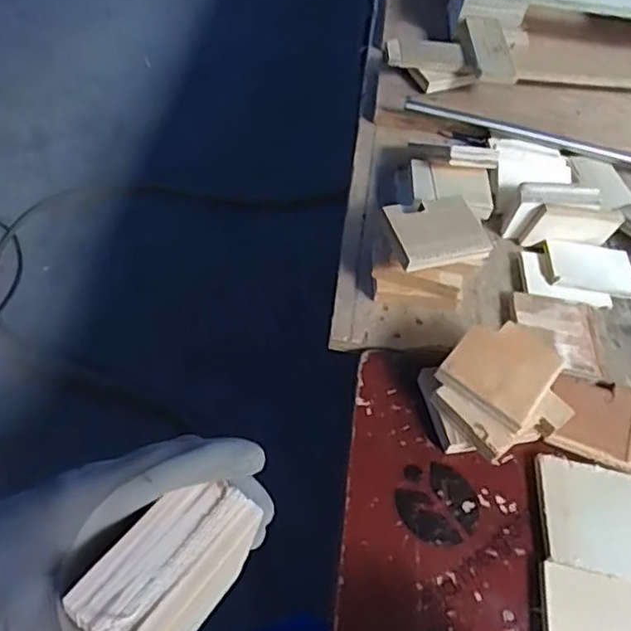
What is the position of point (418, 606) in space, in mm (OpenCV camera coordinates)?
(77, 221, 493)

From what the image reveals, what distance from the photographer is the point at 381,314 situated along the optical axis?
645mm

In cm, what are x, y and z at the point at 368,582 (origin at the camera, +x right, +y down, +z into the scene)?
(4.0, 20.6, 49.7)

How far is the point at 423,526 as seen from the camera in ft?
1.726

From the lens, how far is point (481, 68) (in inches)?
31.85

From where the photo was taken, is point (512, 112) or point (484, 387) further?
point (512, 112)

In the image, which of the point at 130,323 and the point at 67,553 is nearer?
the point at 67,553

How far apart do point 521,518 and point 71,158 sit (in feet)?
4.790

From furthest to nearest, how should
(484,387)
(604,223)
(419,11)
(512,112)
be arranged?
(419,11) → (512,112) → (604,223) → (484,387)

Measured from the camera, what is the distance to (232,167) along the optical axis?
1.577 meters

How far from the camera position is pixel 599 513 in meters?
0.541

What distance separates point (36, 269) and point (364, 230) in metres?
0.887

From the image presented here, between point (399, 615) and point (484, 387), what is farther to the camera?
point (484, 387)

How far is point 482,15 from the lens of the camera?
855 millimetres

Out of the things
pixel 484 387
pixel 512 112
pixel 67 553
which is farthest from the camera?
pixel 512 112

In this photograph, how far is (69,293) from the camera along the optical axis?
1.305 metres

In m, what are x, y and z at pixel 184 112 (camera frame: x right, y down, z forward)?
(-0.356, -0.552, 1.606)

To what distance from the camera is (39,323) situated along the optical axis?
1.270 m

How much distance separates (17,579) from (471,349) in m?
0.398

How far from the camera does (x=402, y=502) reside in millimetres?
536

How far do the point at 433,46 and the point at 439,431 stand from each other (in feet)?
1.774

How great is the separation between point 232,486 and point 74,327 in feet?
3.524

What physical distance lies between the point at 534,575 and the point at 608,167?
0.504 meters
